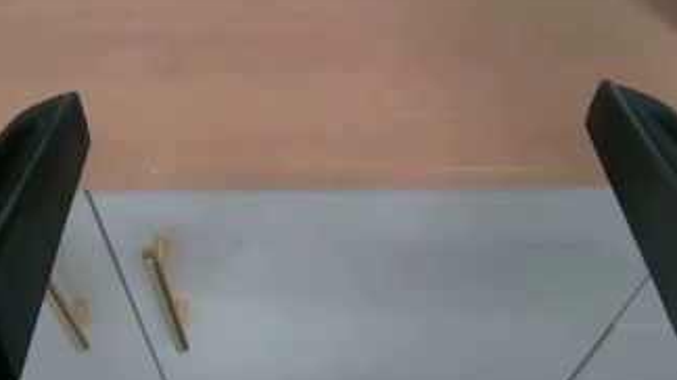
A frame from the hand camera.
Prompt: What's the distance to the spot at pixel (575, 358) from the camera position? [inches] Roughly is fine.
Response: ~29 inches.

Prompt: Would you say the spot at pixel (80, 21) lies more than 14 inches from where the camera is?
Response: Yes.

Prompt: The spot at pixel (318, 34) from the spot at pixel (237, 368), distance? [inches] Roughly is fine.
Response: ~16 inches.

Prompt: Give the 3D distance separating the spot at pixel (575, 358) and the spot at pixel (80, 21). [inches] Roughly is fine.
Response: ~23 inches.

Prompt: Can you estimate how far the spot at pixel (640, 57) is from the spot at pixel (487, 176)? [inches] Roughly is fine.
Response: ~6 inches.

Prompt: Tell me the distance from the viewpoint to the spot at pixel (487, 176). [inches] Roughly is fine.
Response: ~16 inches.

Prompt: What's the z-distance of the spot at pixel (237, 368) from the camera? [inches] Roughly is fine.
Response: ~29 inches.

